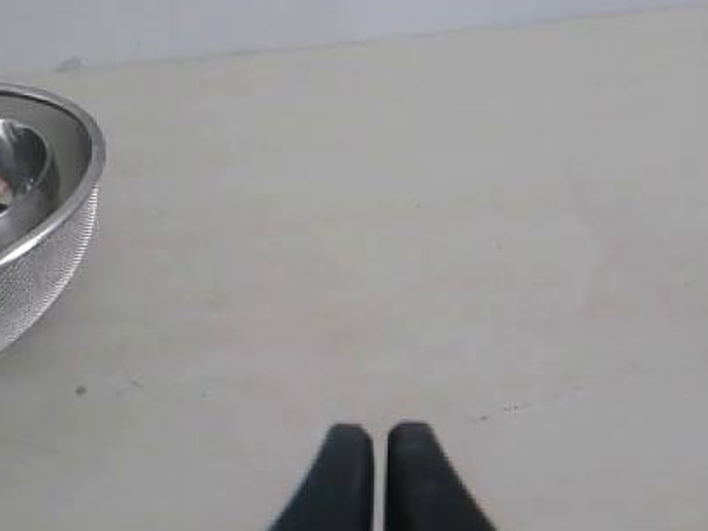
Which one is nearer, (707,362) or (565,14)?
(707,362)

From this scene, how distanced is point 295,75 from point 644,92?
0.821ft

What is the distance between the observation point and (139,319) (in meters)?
0.42

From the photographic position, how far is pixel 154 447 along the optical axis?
0.35m

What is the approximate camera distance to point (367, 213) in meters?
0.47

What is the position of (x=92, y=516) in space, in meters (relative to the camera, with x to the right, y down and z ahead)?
(-0.097, 0.093, 0.325)

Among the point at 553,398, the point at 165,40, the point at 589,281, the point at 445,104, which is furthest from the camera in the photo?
the point at 165,40

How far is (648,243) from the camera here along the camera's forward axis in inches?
16.77

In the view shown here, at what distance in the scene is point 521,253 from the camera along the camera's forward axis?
43.0cm

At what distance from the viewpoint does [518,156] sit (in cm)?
50.8

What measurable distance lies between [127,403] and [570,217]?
24.2 cm

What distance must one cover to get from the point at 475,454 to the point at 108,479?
143mm

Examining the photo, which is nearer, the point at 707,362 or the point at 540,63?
the point at 707,362

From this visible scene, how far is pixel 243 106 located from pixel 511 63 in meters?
0.20

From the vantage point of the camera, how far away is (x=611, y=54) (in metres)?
0.61

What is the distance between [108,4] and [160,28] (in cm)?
4.0

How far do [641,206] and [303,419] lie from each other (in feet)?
0.73

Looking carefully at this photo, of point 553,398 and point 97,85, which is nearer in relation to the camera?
point 553,398

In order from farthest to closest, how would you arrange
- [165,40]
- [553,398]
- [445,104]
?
1. [165,40]
2. [445,104]
3. [553,398]

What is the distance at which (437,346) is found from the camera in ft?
1.25

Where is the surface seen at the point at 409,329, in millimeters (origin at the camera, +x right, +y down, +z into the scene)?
(26, 29, 391)

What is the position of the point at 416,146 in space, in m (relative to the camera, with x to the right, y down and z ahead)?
(0.039, -0.075, 0.532)

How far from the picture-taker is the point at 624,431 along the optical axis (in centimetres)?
32.9
